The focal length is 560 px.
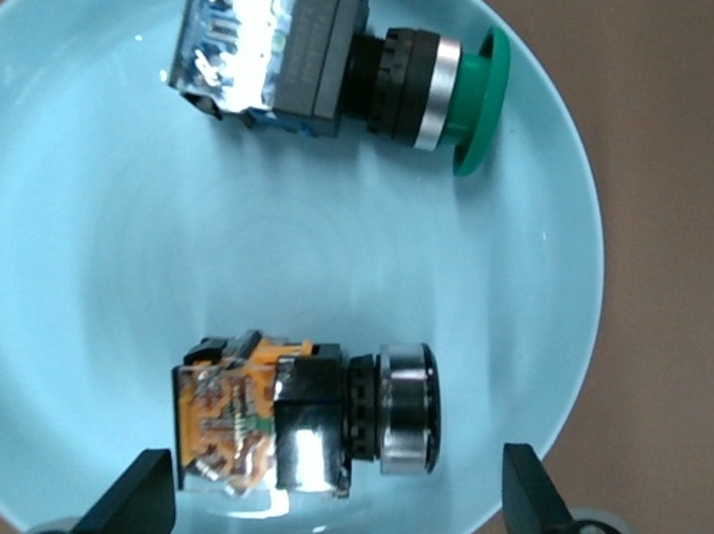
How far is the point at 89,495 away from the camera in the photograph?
0.16 metres

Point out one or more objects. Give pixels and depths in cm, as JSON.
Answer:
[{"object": "green-capped switch", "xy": [331, 53], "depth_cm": 13.0}, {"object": "orange switch", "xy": [300, 427], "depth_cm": 14.1}, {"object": "plate", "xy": [43, 241], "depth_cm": 15.9}]

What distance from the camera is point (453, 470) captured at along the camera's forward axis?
0.17 metres

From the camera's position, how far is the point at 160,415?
16.6 cm

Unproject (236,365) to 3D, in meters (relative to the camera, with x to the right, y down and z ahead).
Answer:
(-0.031, 0.025, 0.145)

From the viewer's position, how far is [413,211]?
16.3 cm

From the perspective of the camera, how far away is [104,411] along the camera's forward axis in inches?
6.51

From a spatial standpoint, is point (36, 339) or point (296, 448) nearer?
point (296, 448)

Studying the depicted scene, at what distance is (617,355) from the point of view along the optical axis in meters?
0.17

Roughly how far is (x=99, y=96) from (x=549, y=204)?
0.13 meters

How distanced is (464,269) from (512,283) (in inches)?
0.58

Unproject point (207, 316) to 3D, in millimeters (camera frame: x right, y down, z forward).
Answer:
(-43, 14, 164)

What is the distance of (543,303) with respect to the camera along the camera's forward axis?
0.16m

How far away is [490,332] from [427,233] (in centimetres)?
3.6

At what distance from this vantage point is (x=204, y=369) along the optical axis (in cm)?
14.4

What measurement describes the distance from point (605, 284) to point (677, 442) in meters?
0.06

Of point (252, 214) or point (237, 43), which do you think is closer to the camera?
point (237, 43)
